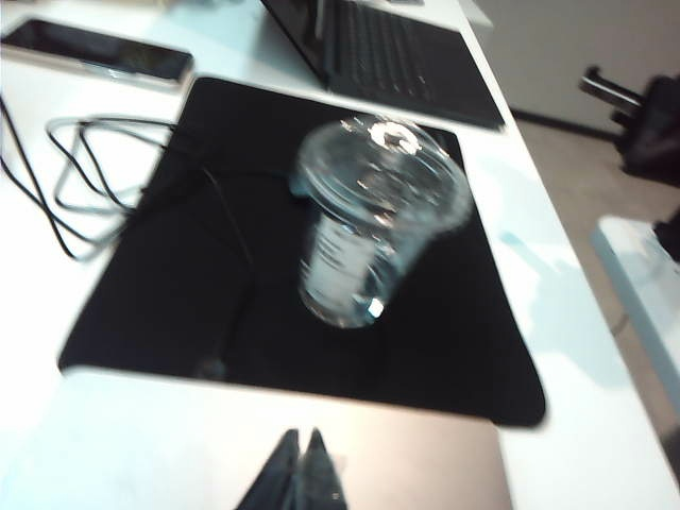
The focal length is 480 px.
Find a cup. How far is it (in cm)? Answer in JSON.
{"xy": [373, 222], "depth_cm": 23.1}
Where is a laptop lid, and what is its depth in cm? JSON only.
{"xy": [414, 462], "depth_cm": 24.5}
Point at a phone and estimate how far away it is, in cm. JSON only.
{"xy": [96, 47], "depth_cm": 46.3}
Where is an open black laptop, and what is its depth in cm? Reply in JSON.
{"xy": [393, 47], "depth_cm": 65.7}
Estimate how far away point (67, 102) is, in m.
0.406
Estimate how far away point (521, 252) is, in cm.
42.3
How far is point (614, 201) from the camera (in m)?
2.050
